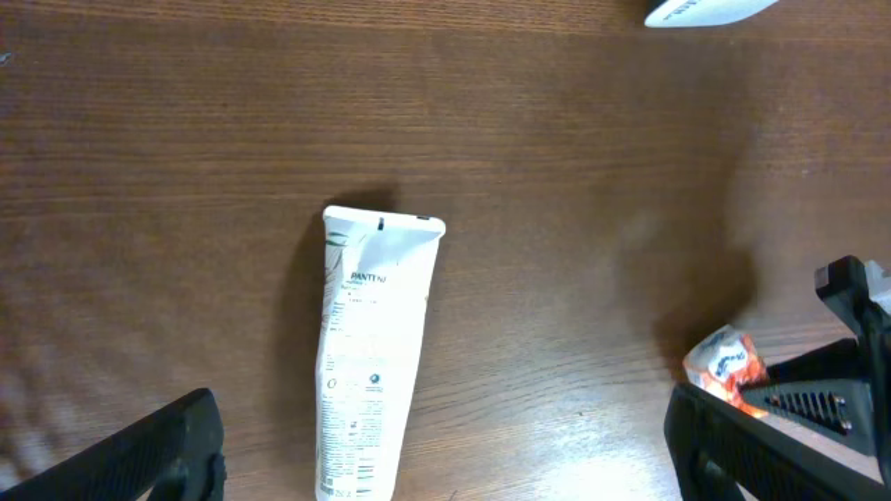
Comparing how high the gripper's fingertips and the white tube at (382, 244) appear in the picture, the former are lower.
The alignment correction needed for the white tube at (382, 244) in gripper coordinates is 3.7 cm left and 4.2 cm down.
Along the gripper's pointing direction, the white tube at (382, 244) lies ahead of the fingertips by 17.2 cm.
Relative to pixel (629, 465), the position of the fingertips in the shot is higher.
